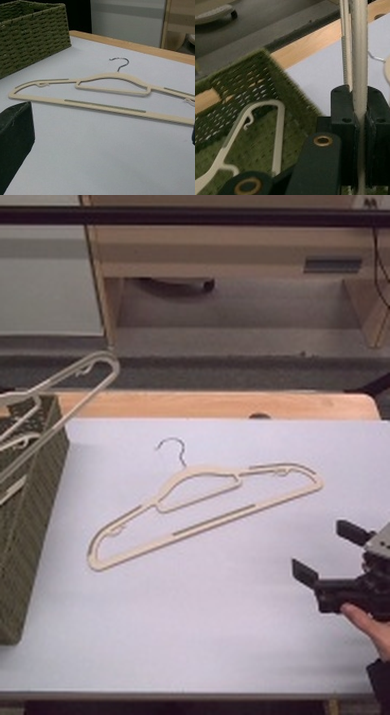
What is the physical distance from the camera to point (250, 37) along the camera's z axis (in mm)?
1706

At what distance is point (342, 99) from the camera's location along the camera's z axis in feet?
0.319

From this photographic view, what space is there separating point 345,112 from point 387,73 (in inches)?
15.26

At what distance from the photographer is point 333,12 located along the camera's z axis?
1746mm

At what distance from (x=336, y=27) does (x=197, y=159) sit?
44.4 cm

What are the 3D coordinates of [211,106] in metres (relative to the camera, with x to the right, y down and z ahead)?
(-0.120, 0.013, 0.373)

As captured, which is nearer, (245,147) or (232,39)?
(245,147)

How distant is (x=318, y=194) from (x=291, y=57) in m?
0.517

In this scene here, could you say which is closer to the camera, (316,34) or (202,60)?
(316,34)

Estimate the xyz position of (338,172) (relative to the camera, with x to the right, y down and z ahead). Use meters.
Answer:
(0.012, 0.020, 0.060)

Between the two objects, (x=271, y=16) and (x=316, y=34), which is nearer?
(x=316, y=34)

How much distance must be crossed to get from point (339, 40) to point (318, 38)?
7.0cm

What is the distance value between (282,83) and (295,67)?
0.531ft

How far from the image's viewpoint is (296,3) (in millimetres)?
1920

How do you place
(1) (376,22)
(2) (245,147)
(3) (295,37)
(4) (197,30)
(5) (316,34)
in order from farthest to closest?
(4) (197,30) > (3) (295,37) > (5) (316,34) > (1) (376,22) > (2) (245,147)

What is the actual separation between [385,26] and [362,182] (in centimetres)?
53.6

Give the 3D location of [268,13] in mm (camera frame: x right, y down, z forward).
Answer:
(-185, -680, 1888)

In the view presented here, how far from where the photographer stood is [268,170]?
0.353m

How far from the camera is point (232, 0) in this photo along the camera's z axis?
143.0 centimetres

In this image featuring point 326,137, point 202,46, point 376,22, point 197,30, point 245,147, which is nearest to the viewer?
point 326,137

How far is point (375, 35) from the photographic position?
521 mm

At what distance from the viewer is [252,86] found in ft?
1.282

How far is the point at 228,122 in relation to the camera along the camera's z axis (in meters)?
0.408
